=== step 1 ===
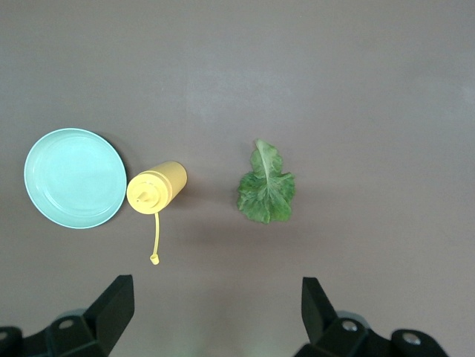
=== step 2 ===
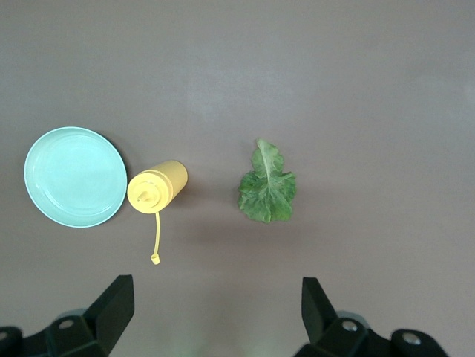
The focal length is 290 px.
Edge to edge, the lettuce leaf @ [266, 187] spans 4.2 inches.
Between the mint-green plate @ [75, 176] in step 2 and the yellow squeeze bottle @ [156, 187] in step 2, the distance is 10.3 inches.
